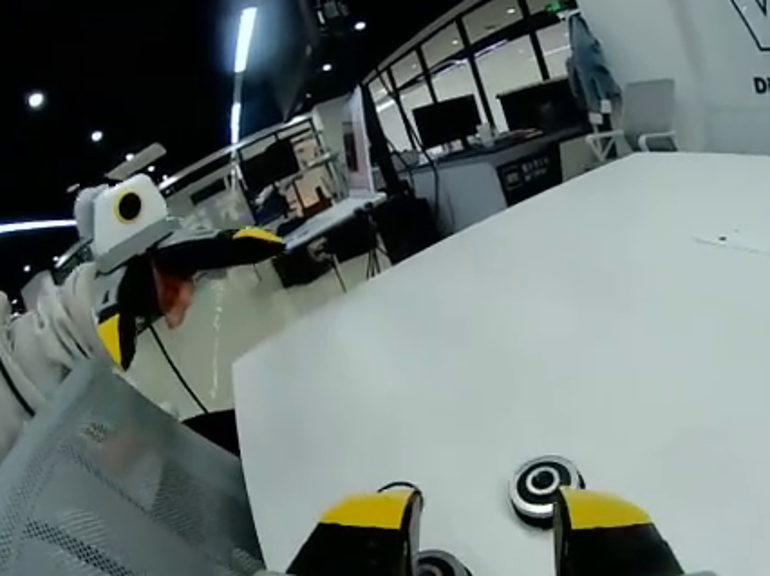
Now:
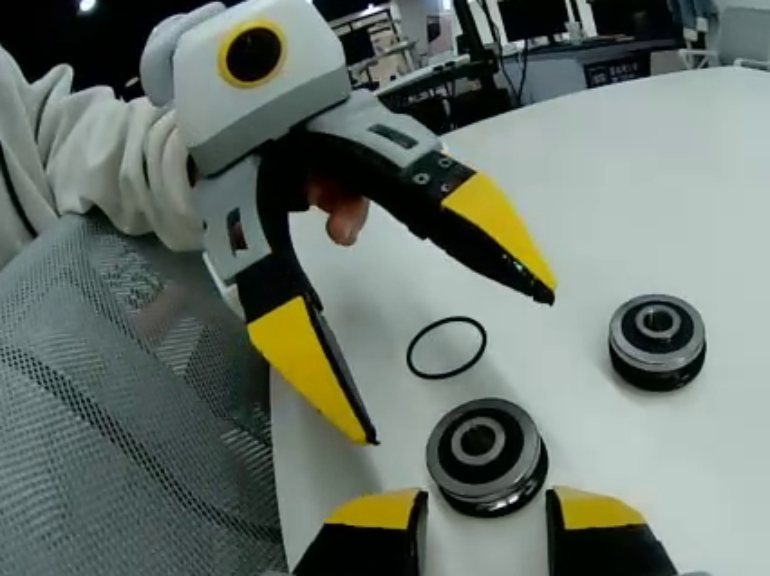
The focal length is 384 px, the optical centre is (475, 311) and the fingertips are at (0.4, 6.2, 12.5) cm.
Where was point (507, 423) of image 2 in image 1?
[443, 567]
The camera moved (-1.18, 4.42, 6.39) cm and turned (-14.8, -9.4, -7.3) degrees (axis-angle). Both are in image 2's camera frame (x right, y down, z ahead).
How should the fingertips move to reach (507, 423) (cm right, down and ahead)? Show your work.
In image 1: (443, 567)
Lens distortion: too large to triangulate
Estimated depth ≈ 13.1 cm
Right of the camera ≈ 1.1 cm
Down from the camera ≈ 4.0 cm
Offset = (right, down, depth) − fingertips = (1.1, 4.0, 13.1) − (0.4, 6.2, 12.5) = (0.7, -2.2, 0.6) cm
Would the fingertips close on that exact spot? no
